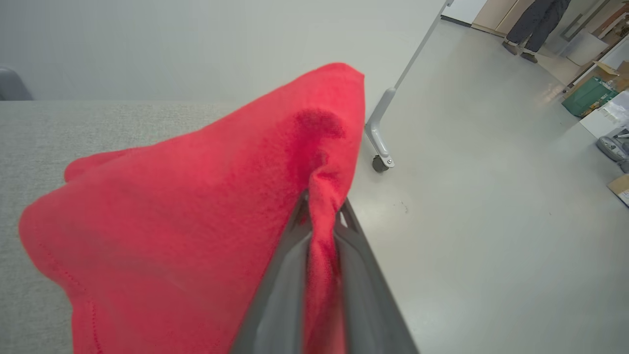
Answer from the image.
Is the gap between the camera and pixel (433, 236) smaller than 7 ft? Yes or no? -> Yes
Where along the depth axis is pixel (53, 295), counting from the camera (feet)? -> 0.6
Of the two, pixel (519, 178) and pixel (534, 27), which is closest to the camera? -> pixel (519, 178)
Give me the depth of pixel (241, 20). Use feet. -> 1.7
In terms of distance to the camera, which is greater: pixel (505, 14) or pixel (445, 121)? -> pixel (505, 14)
